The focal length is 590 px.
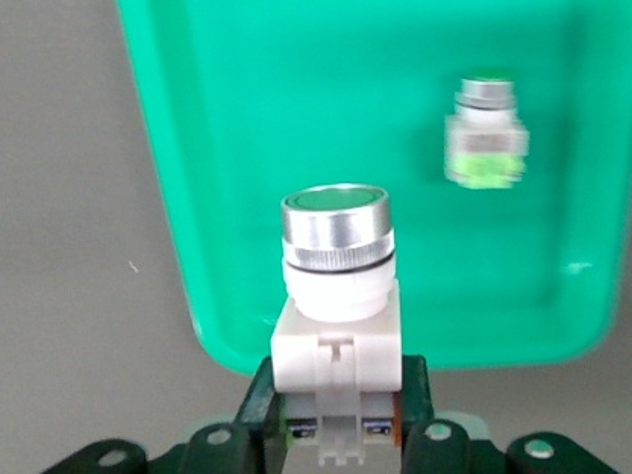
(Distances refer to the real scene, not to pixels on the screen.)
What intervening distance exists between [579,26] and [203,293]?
0.883 feet

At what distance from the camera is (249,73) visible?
0.33 meters

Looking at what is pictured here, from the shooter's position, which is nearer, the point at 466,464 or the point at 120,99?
the point at 466,464

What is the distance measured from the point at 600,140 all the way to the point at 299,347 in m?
0.24

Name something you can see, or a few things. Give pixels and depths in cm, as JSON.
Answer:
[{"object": "green button", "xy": [338, 280], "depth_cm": 13.9}, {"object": "green tray", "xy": [196, 202], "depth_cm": 34.9}]

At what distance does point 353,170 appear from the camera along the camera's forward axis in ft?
1.16

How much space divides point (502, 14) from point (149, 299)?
0.29m

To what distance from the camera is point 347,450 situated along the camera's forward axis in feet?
0.48

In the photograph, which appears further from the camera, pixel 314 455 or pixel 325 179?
pixel 314 455

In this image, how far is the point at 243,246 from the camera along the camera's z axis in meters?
0.39

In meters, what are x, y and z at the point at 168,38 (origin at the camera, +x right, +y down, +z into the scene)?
(-0.076, -0.104, 0.308)

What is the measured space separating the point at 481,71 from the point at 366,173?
90 millimetres

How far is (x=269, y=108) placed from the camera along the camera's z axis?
0.34 metres

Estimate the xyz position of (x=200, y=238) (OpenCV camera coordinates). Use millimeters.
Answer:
(-67, 0, 358)

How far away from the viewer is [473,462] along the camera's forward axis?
0.12 m

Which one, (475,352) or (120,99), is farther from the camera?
(475,352)

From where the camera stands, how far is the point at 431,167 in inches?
13.69

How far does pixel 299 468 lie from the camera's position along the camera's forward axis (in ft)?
1.60
